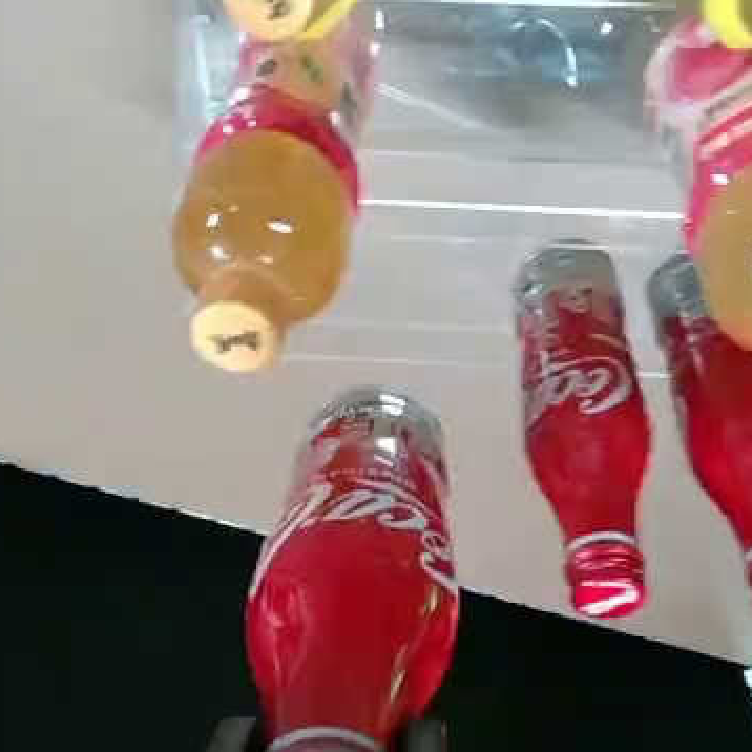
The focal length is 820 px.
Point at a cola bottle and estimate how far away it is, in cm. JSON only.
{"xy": [353, 595], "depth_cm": 16.8}
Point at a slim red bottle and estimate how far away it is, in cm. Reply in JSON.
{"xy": [740, 410], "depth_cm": 32.2}
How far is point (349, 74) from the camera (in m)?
0.348
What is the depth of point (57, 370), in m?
0.686
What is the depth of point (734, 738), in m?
0.954
